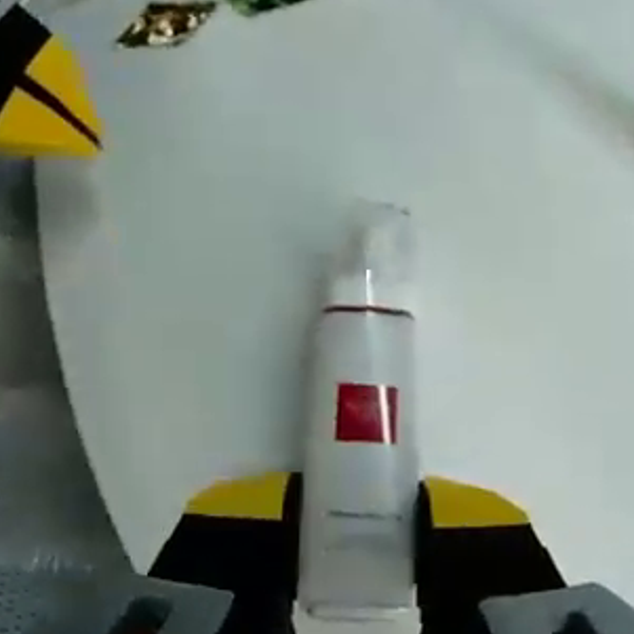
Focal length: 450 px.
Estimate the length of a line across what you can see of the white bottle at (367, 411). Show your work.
True size: about 2.5 cm
Opposite edges: (311, 410), (414, 413)
Size in pixels = sqrt((414 - 311)^2 + (413 - 410)^2) = 103 px
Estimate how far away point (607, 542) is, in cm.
11.3
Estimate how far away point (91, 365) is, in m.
0.14
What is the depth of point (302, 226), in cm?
17.1
